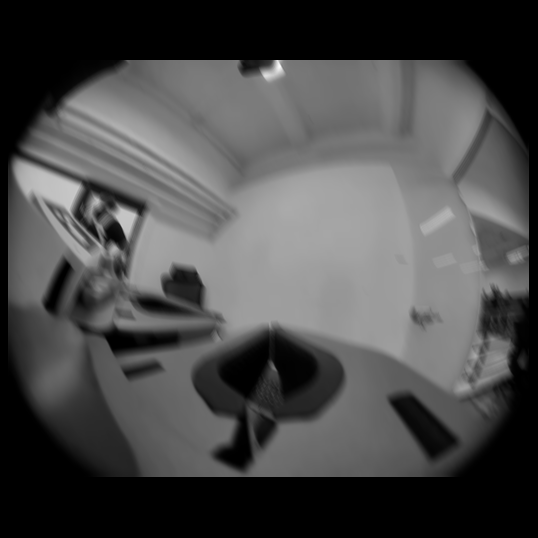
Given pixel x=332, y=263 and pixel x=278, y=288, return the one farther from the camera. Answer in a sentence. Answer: I'd go with pixel x=278, y=288.
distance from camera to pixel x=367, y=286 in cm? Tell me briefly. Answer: Roughly 79.5 cm.
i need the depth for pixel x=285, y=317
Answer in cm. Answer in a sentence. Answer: I'd estimate 106.7 cm.
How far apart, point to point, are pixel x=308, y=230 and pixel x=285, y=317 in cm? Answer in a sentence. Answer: I get 84.2 cm.
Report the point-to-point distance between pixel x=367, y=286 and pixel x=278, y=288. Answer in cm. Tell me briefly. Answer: About 75.8 cm, straight-line.
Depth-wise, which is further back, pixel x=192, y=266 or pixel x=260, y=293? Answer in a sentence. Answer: My answer is pixel x=192, y=266.
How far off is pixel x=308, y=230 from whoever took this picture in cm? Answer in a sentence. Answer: I'd estimate 112.0 cm.
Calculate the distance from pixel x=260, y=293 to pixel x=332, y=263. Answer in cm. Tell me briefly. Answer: About 74.9 cm, straight-line.
